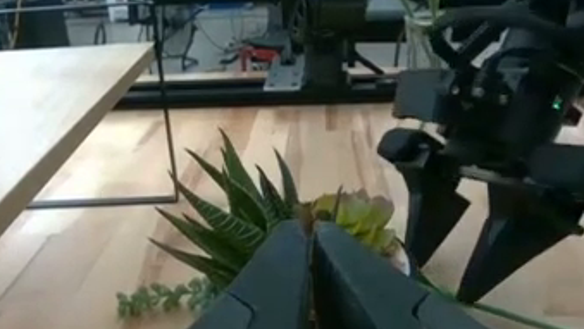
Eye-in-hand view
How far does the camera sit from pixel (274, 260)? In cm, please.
About 8.6 centimeters from the camera.
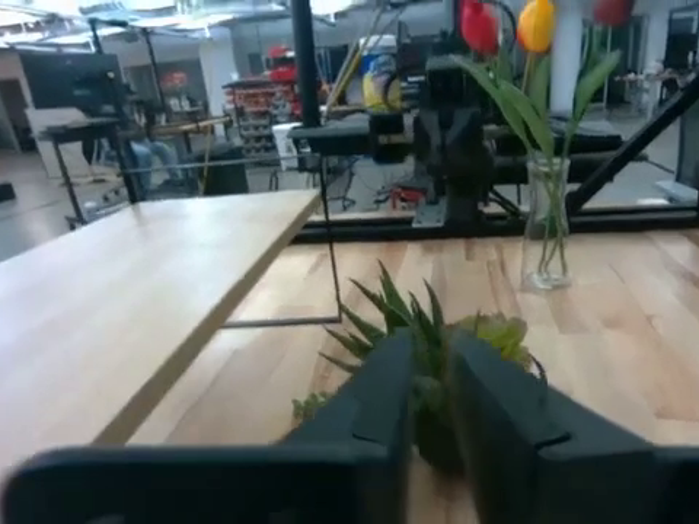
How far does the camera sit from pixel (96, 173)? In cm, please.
About 377.0 centimeters from the camera.
